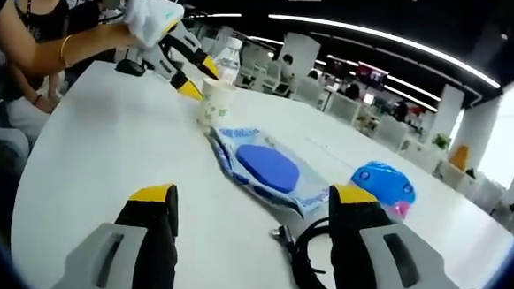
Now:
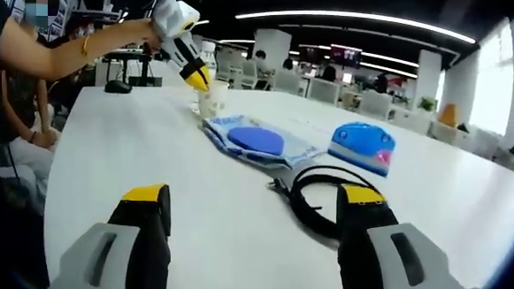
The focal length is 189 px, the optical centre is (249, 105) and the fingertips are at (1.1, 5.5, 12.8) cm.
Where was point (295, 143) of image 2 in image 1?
[311, 179]
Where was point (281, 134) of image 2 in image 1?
[297, 164]
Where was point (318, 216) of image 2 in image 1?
[319, 286]
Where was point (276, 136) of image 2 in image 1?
[291, 165]
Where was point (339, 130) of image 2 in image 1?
[361, 169]
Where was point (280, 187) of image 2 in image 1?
[284, 239]
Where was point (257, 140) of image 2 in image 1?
[268, 167]
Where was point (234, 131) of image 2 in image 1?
[245, 149]
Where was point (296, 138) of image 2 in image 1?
[313, 172]
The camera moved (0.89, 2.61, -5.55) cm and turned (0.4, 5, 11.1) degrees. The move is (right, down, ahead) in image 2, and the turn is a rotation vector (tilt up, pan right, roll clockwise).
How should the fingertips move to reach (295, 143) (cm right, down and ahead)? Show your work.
Match in image 1: (311, 179)
Lens distortion: too large to triangulate
Depth: about 31.4 cm
Right of the camera: about 8.0 cm
Down from the camera: about 6.6 cm
Offset = (right, down, depth) - fingertips = (8.0, 6.6, 31.4) - (1.1, 5.5, 12.8) = (6.9, 1.1, 18.6) cm
Would closing now pinch that exact spot? no
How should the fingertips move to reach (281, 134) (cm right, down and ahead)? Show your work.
Match in image 1: (297, 164)
Lens distortion: too large to triangulate
Depth: about 34.6 cm
Right of the camera: about 6.0 cm
Down from the camera: about 5.5 cm
Offset = (right, down, depth) - fingertips = (6.0, 5.5, 34.6) - (1.1, 5.5, 12.8) = (4.9, 0.0, 21.8) cm
Would closing now pinch that exact spot? no
